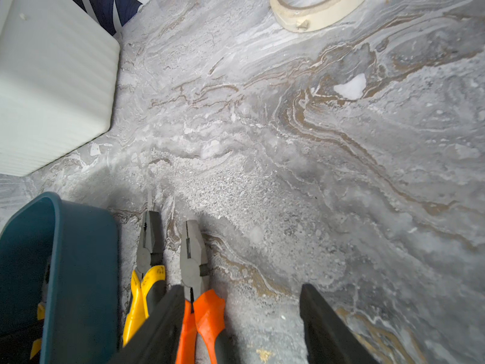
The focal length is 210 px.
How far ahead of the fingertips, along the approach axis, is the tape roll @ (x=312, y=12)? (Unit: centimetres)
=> 14.6
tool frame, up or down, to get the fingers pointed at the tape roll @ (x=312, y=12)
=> up
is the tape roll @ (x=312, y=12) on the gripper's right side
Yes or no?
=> Yes.
